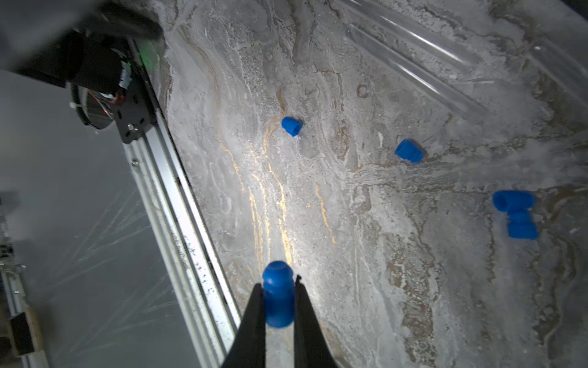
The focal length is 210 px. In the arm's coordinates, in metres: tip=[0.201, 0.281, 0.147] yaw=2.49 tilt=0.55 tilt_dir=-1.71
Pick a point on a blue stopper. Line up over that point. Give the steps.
Blue stopper: pixel (278, 295)
Spot straight below the gripper: (286, 298)
Offset right in the image ≈ -0.001 m
Offset up in the image ≈ 0.005 m
Image right, in the arm's axes = (cos(yaw), sin(yaw)) = (cos(2.49), sin(2.49)) = (-0.795, 0.606)
Image up, in the arm's axes = (-sin(yaw), cos(yaw)) = (-0.606, -0.795)
Move = offset right × image right + offset up × image up = -0.001 × (-0.795, 0.606) + 0.005 × (-0.606, -0.795) = (-0.002, -0.005) m
Target = tip + move = (0.201, 0.281) + (-0.002, -0.005) = (0.199, 0.276) m
Distance to move = √((-0.002)² + (-0.005)²) = 0.005 m
Lined up to begin with (within 0.02 m)? 0.005 < 0.02, so yes
